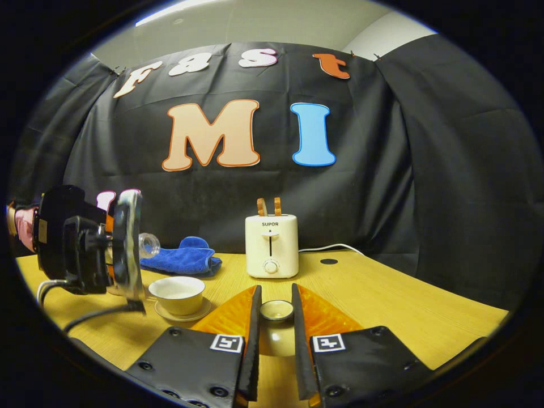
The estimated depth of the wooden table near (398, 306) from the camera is 8in.
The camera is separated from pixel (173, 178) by 25in.
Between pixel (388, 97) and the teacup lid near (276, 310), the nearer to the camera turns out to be the teacup lid near (276, 310).
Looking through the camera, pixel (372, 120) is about 24in away.
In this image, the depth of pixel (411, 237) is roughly 21in.
